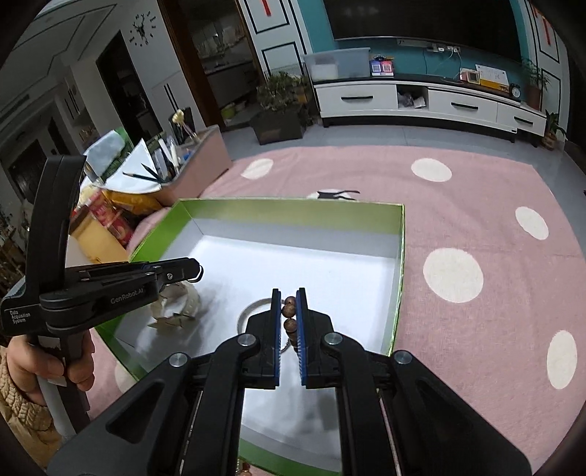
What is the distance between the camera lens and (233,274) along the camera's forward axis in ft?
0.854

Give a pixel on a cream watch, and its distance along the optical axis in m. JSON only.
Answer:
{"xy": [190, 301], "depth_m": 0.226}

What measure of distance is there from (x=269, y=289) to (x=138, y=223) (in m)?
0.411

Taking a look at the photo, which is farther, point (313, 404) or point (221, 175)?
point (221, 175)

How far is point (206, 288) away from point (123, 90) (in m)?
4.242

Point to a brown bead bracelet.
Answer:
(289, 311)

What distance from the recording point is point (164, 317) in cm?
21.4

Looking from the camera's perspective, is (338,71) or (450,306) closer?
(450,306)

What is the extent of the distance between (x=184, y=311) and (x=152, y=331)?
6.9cm

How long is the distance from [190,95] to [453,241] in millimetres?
2733

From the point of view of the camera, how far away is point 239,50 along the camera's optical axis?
276.1cm

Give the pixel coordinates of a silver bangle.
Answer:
(253, 307)

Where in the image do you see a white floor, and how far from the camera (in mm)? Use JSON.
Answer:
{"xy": [360, 290], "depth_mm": 206}

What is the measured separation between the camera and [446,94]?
3.406 ft

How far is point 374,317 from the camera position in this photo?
0.600 feet

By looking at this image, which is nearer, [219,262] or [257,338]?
[257,338]

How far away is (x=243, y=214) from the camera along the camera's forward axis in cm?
25.1

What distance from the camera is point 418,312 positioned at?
0.570ft

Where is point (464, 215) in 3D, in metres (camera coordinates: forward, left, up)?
(0.227, -0.227, 0.029)

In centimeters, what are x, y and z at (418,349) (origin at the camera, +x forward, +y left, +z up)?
(15.1, -10.9, -9.4)

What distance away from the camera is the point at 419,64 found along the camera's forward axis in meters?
1.157
